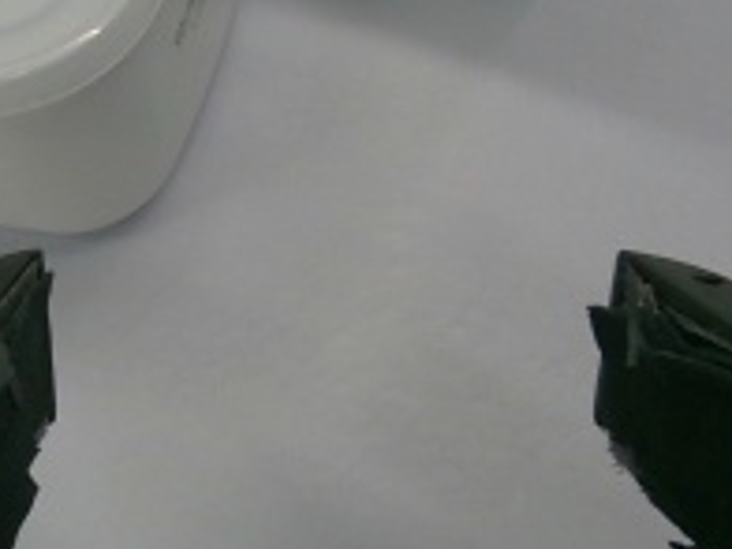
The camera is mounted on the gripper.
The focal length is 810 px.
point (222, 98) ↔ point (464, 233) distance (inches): 3
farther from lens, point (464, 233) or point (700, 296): point (464, 233)
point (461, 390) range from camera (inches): 7
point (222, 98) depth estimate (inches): 8
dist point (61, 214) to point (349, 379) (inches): 3
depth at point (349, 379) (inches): 7
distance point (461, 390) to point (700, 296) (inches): 4
